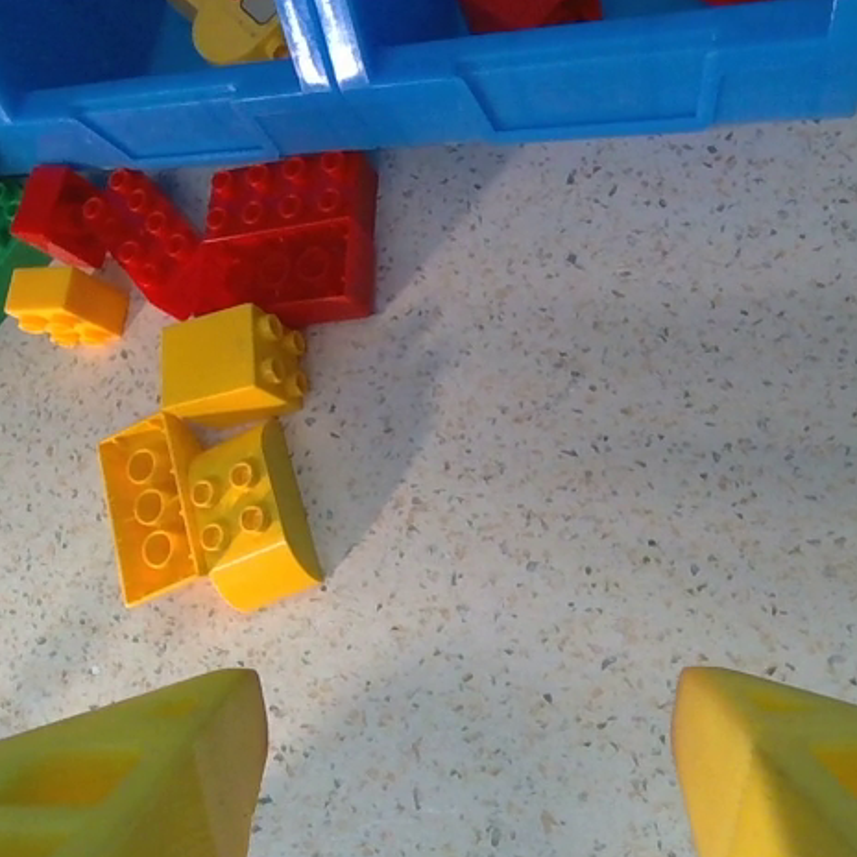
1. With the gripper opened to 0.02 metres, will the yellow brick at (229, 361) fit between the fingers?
No
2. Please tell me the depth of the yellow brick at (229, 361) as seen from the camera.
Judging by eye, the yellow brick at (229, 361) is 0.246 metres from the camera.
